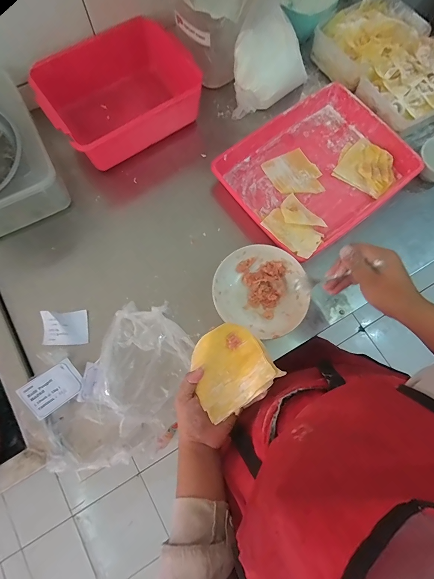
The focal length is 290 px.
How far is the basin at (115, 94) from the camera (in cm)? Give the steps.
Endpoints: (54, 126), (189, 51)
Actual size ≈ 32.6 cm
Size in pixels = √((189 − 54)² + (126 − 51)²) = 154 px
Depth = focal length × actual size / size in pixels = 290 × 32.6 / 154 = 61.4 cm
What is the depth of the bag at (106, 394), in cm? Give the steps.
Endpoints: (43, 453), (191, 339)
Actual size ≈ 31.1 cm
Size in pixels = √((191 − 43)² + (453 − 339)²) = 187 px
Depth = focal length × actual size / size in pixels = 290 × 31.1 / 187 = 48.2 cm
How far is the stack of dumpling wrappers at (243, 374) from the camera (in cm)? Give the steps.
Endpoints: (195, 394), (265, 348)
Actual size ≈ 12.3 cm
Size in pixels = √((265 − 195)² + (394 − 348)²) = 84 px
Depth = focal length × actual size / size in pixels = 290 × 12.3 / 84 = 42.5 cm
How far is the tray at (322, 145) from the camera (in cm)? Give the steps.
Endpoints: (252, 220), (379, 117)
Actual size ≈ 34.2 cm
Size in pixels = √((379 − 252)² + (220 − 117)²) = 164 px
Depth = focal length × actual size / size in pixels = 290 × 34.2 / 164 = 60.5 cm
